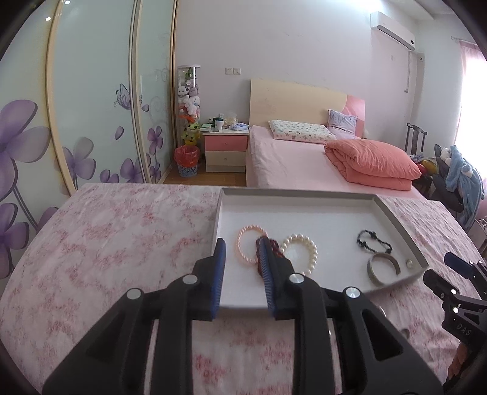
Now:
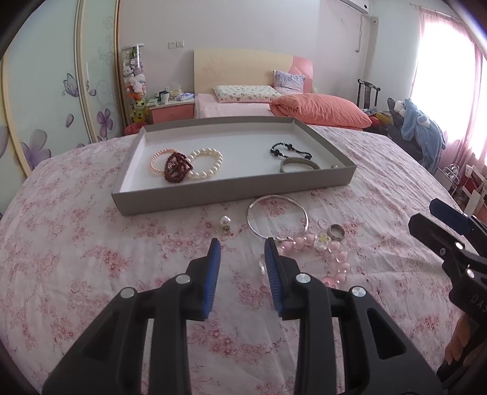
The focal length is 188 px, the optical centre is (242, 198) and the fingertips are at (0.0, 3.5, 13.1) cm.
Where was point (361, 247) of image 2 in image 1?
[417, 345]
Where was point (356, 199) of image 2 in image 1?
[420, 296]
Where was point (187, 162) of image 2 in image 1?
[283, 255]
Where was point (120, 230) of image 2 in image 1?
[211, 333]
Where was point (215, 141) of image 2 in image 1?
[301, 219]
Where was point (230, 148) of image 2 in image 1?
[319, 233]
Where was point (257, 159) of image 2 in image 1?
[347, 251]
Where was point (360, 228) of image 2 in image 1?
[419, 326]
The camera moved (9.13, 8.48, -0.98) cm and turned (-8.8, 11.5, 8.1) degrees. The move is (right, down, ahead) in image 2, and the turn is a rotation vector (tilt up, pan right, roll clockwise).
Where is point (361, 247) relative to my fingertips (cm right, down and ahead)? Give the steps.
Same point in image 1: (417, 345)
Lens distortion: too large to triangulate
Depth by eye: about 17.7 cm
Right of the camera: about 13.6 cm
Down from the camera: about 5.6 cm
From the fingertips = (right, down, depth) - fingertips = (13.6, 5.6, 17.7) - (0.0, 3.5, 13.1) = (13.6, 2.1, 4.6) cm
If I closed now, would that point be between the fingertips? no
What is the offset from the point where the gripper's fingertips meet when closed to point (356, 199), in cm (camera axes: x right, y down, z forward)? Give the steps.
Same point in image 1: (420, 296)
Lens distortion: too large to triangulate
Depth by eye: about 24.0 cm
Right of the camera: about 16.7 cm
Down from the camera: about 0.2 cm
From the fingertips = (right, down, depth) - fingertips = (16.7, 0.2, 24.0) - (0.0, 3.5, 13.1) = (16.7, -3.3, 10.9) cm
If I closed now, would that point be between the fingertips? no
